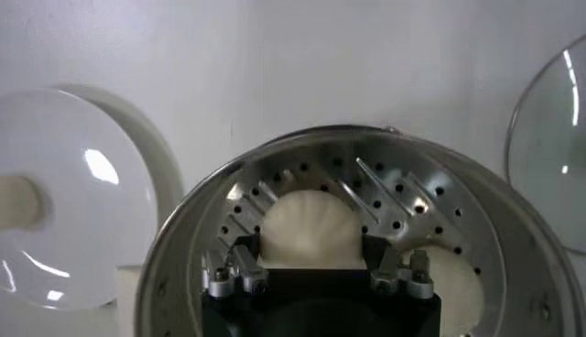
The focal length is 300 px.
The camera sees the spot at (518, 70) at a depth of three hundred seventy millimetres.
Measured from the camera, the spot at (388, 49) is three hundred seventy-seven millimetres away.
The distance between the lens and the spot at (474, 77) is three hundred seventy-five millimetres.
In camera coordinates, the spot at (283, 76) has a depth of three hundred ninety millimetres.
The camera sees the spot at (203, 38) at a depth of three hundred eighty-nine millimetres.
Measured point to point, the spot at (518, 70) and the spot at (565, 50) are fifty-three millimetres apart.
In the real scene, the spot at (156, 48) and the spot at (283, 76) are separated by one hundred seventy-one millimetres, point to point.
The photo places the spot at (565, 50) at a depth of three hundred sixty-two millimetres.
